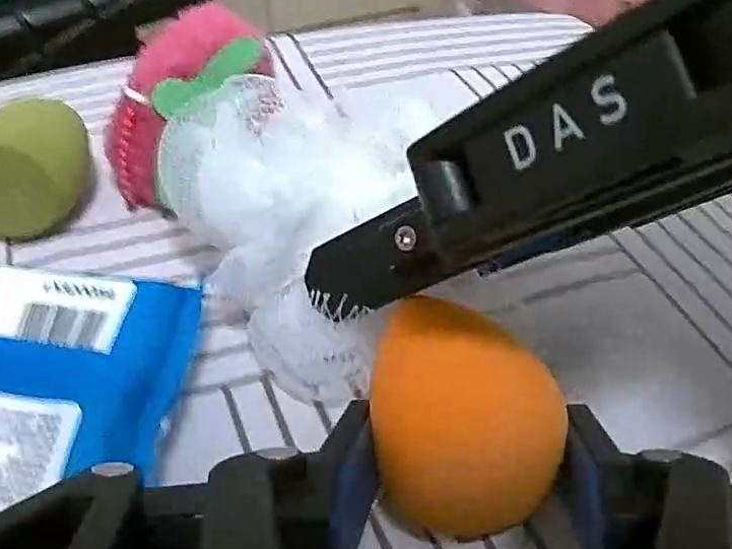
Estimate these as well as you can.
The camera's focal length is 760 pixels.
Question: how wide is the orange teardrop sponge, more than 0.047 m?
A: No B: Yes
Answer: A: No

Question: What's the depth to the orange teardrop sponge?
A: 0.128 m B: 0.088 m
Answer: A: 0.128 m

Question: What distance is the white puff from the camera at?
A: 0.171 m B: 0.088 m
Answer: A: 0.171 m

